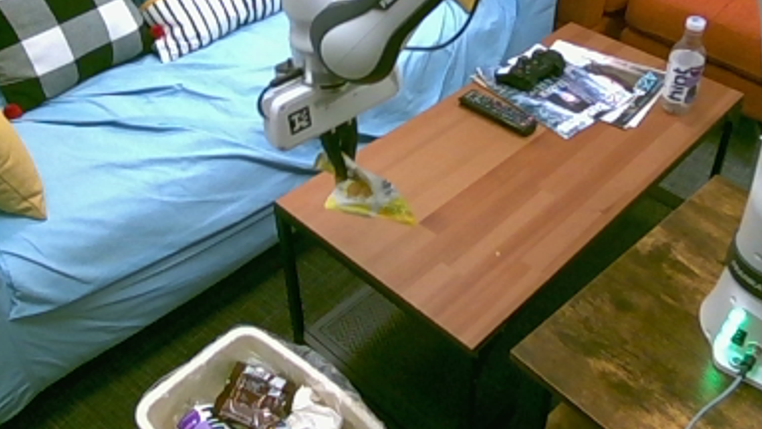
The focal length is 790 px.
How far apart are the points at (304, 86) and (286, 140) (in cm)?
7.1
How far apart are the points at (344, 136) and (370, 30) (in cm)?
27.3
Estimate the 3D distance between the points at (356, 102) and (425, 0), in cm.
27.6
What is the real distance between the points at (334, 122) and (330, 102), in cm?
3.0
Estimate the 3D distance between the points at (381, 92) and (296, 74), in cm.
13.7
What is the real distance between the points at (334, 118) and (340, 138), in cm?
4.1
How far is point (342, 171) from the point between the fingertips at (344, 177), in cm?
2.4
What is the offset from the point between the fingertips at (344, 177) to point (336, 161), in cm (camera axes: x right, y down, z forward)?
-0.7, -2.5, -3.7
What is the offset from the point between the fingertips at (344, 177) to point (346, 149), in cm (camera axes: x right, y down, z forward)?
0.6, -4.1, -3.3
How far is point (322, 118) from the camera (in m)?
1.01
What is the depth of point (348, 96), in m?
1.03
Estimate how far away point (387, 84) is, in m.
1.07
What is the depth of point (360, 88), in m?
1.04
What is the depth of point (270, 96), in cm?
96.3
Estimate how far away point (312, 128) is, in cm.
100.8
